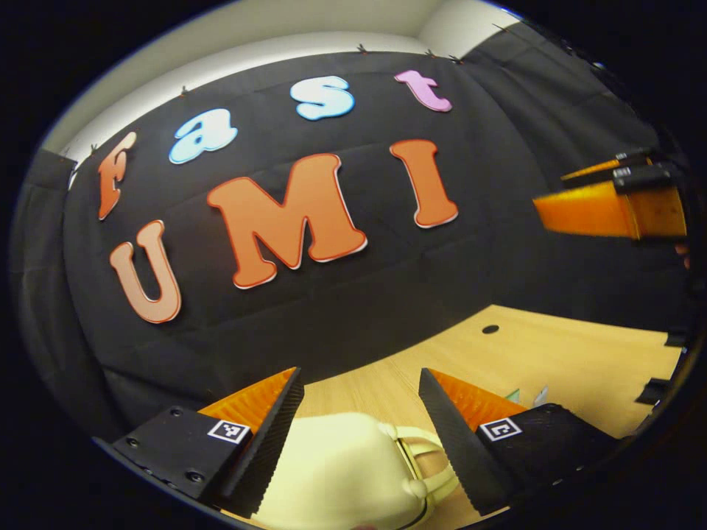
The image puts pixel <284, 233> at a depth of 57.4 cm.
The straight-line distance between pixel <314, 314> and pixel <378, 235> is 30.2 cm.
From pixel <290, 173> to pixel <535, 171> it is 105.1 cm.
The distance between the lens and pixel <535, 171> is 76.7 cm.
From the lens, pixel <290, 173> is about 55.4 cm away.
